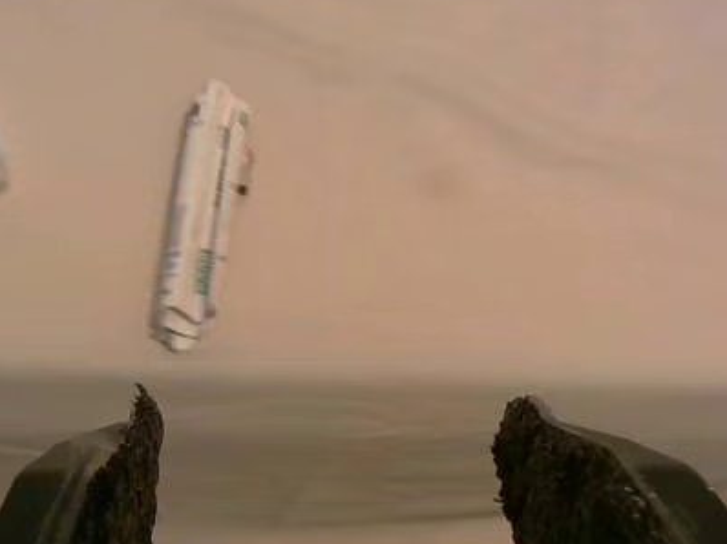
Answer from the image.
Prompt: How far should the jaws open to grab the tube?
(A) 6.1 centimetres
(B) 1.6 centimetres
(C) 11.7 centimetres
(D) 3.1 centimetres
Response: (D) 3.1 centimetres

Prompt: Work out how far the tube is from the camera's viewpoint.
(A) 12.4 centimetres
(B) 35.8 centimetres
(C) 21.0 centimetres
Response: (B) 35.8 centimetres

